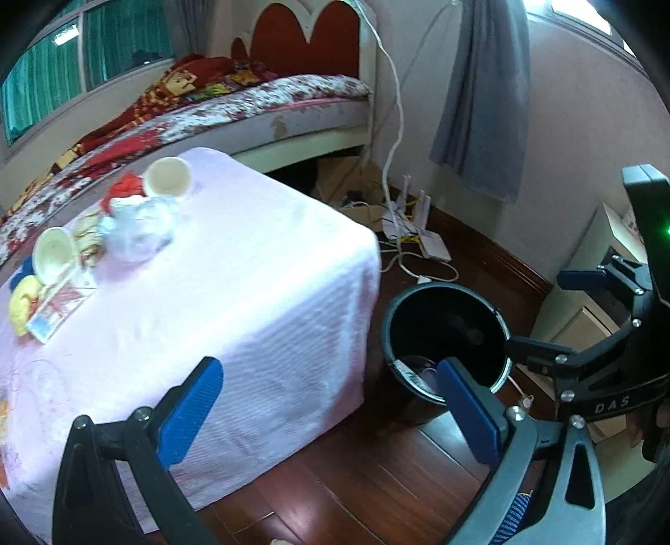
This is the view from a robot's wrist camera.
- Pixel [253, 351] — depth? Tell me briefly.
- 19.0 cm from the camera.
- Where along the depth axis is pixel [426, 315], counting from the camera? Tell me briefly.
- 50.1 cm or so.
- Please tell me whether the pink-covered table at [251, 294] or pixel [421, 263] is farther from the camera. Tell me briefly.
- Pixel [421, 263] is further.
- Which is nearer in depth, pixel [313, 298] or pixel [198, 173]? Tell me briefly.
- Pixel [313, 298], by the look of it.
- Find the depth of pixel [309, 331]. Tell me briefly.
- It's 22.9 cm away.
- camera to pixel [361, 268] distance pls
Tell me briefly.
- Around 23.3 cm.
